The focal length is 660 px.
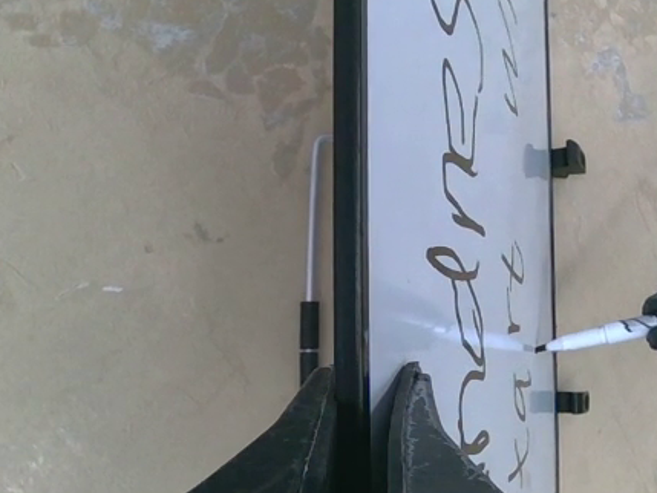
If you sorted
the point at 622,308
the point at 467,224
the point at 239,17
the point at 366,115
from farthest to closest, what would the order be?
the point at 622,308 > the point at 239,17 > the point at 467,224 > the point at 366,115

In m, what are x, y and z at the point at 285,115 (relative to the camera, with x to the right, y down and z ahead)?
(-0.023, -0.074, 0.381)

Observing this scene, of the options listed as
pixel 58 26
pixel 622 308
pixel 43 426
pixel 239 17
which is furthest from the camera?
pixel 622 308

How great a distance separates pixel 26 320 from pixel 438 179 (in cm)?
24.8

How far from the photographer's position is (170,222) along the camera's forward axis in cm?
36.0

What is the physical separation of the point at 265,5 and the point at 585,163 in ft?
0.71

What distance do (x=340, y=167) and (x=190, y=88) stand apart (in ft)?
0.87

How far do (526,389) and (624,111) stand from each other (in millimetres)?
254

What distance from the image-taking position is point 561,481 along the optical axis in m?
0.40

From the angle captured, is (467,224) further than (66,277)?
No

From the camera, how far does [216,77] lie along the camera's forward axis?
0.38 m

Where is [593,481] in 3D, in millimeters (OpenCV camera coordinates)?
(172, 152, 403)

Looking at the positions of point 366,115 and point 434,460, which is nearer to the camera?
point 434,460

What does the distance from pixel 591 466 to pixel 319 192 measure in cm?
24.7

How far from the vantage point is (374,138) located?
0.436 ft

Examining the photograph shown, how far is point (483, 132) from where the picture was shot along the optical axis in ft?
0.74

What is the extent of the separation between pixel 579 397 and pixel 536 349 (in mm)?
106

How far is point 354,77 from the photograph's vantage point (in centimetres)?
12.8

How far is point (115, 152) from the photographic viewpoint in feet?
1.17

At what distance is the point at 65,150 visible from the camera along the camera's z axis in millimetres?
352

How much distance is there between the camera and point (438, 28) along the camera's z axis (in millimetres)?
179

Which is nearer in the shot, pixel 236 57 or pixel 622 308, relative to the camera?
pixel 236 57

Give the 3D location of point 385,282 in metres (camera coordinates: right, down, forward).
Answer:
(0.012, 0.007, 0.134)
